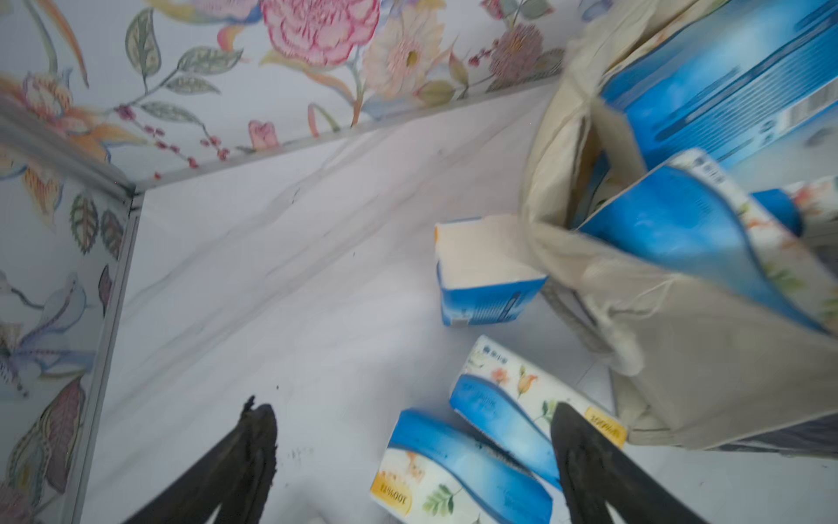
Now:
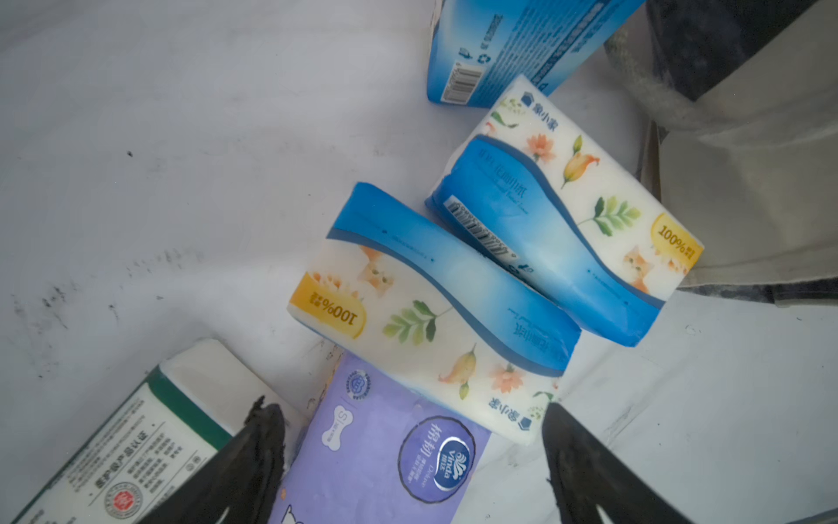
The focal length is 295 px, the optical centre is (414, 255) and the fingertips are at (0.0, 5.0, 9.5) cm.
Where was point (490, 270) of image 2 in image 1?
[484, 459]
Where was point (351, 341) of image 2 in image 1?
[405, 516]
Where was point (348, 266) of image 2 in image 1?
[400, 465]
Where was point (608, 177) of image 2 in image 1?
[546, 387]
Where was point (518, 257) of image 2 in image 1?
[502, 446]
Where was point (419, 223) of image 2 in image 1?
[438, 432]
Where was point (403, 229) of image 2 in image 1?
[428, 438]
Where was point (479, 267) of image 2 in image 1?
[476, 457]
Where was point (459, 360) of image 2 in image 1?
out of view
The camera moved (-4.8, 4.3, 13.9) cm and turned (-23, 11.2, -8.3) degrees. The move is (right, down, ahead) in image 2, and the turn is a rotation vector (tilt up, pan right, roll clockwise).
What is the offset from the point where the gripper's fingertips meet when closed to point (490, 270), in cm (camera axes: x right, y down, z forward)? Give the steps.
Match in image 1: (484, 459)
Lens distortion: small
With the camera's turn undone = (484, 459) rotated by (23, -11.2, 8.3) degrees = (401, 317)
Disparity in x = 401 - 490 = -89 px
Pixels from centre = 401 - 414 = -13 px
Depth = (focal length * move right - pixels from centre * move ahead) / disparity = (295 * (-4.8) - (-13) * 13.9) / (-89) = (-1416 - (-180.7)) / (-89) = -1235.3 / (-89) = 13.9 cm
Right of the camera = (x - centre x) * depth / focal length = (490 - 414) * 13.9 / 295 = 3.6 cm
Down from the camera = (y - centre y) * depth / focal length = (270 - 255) * 13.9 / 295 = 0.7 cm
From the fingertips = (right, down, depth) - fingertips = (3.6, 0.7, 13.9) - (0.0, 5.0, 9.5) = (3.6, -4.3, 4.4) cm
Between the fingers? no
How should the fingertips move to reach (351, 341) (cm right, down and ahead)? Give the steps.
Match in image 1: (405, 516)
Lens distortion: small, but non-square pixels can throw off triangulation
Depth by eye ≈ 13.1 cm
Right of the camera ≈ -2.8 cm
Down from the camera ≈ 3.6 cm
From the fingertips = (right, down, depth) - fingertips = (-2.8, 3.6, 13.1) - (0.0, 5.0, 9.5) = (-2.8, -1.4, 3.6) cm
Between the fingers? no
